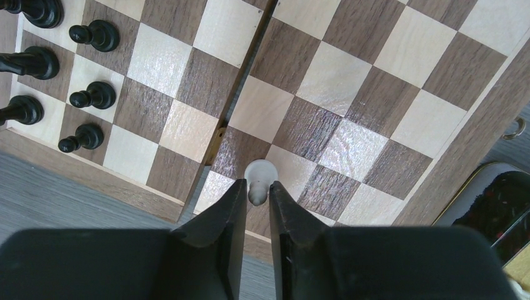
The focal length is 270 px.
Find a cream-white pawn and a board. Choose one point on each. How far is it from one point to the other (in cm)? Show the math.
Cream-white pawn: at (260, 173), depth ≈ 15.5 cm
Board: at (400, 50), depth ≈ 13.7 cm
Difference across the image ≈ 9.6 cm
Depth difference = 15.5 - 13.7 = 1.8 cm
Distance = √(difference across the image² + depth difference²) = √(9.6² + 1.8²) = 9.8 cm
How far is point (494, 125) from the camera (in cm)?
14.8
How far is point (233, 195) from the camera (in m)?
0.115
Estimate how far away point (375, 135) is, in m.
0.153
